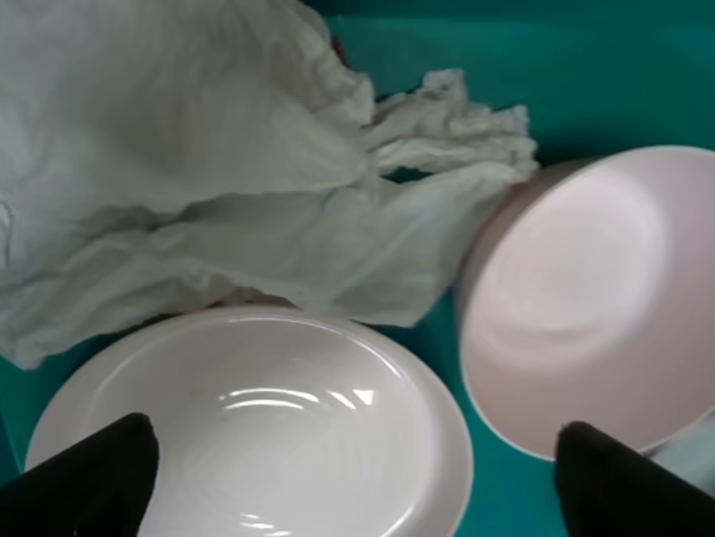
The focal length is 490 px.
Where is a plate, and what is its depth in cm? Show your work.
Pixel: (306, 418)
Endpoints: (40, 422), (462, 422)
Size in pixels = 462 - 40 = 422 px
Real size: about 16.9 cm
Depth = focal length * real size / size in pixels = 490 * 16.9 / 422 = 19.6 cm
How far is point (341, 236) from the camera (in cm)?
15.8
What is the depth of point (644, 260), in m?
0.21
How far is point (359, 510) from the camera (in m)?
0.24
